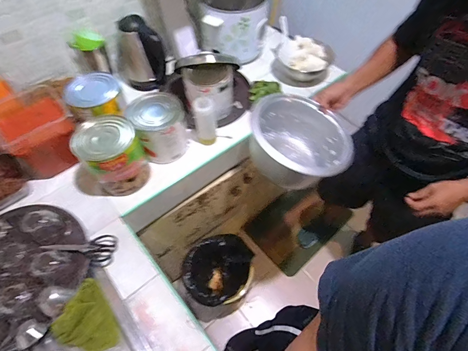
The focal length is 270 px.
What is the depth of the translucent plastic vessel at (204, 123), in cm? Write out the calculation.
Opposite edges: (201, 96), (209, 145)
True size parallel to the image plane ≈ 15.2 cm
Size in the image = √((209 − 201)² + (145 − 96)²) = 50 px
Distance from the camera = focal length × true size ÷ size in the image = 270 × 15.2 ÷ 50 = 82.1 cm
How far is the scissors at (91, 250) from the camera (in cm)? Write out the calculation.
Opposite edges: (44, 250), (117, 237)
True size parallel to the image plane ≈ 18.3 cm
Size in the image = √((117 − 44)² + (250 − 237)²) = 74 px
Distance from the camera = focal length × true size ÷ size in the image = 270 × 18.3 ÷ 74 = 66.8 cm
